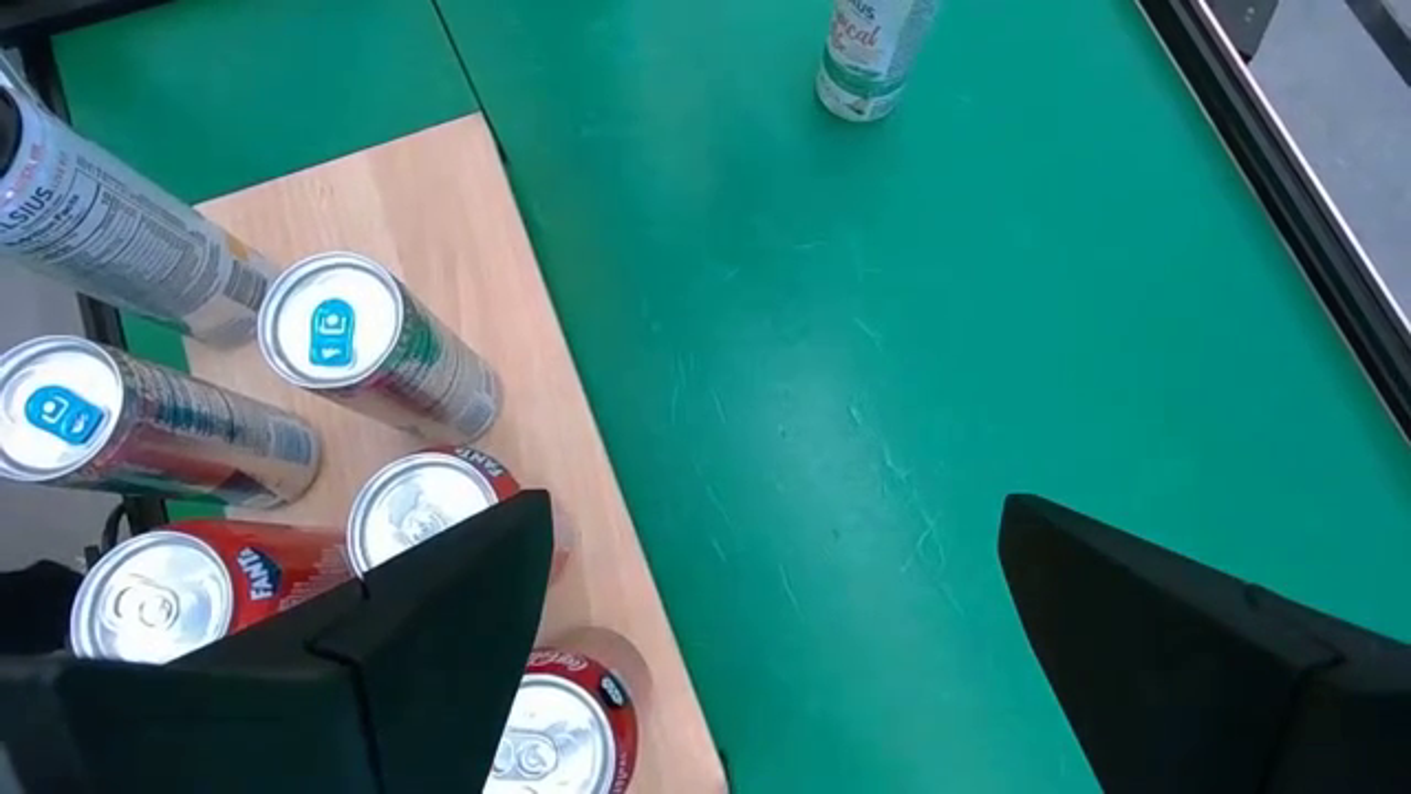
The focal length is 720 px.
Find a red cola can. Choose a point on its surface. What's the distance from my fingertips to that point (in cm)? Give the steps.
Where the fingertips would meet: pixel (778, 523), depth ≈ 10.9 cm
Red cola can: pixel (444, 484), depth ≈ 25.7 cm
Ahead = object depth - fingertip depth = 25.7 - 10.9 = 14.8 cm
Right of the fingertips ≈ -10.6 cm
Down from the fingertips ≈ 1.1 cm
Total distance = √(ahead² + right² + down²) = √(14.8² + (-10.6)² + 1.1²) = 18.2 cm
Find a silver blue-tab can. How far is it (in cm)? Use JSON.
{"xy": [115, 426], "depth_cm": 25.0}
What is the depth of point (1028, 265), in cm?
45.8
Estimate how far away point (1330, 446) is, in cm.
43.0
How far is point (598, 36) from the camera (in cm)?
49.9
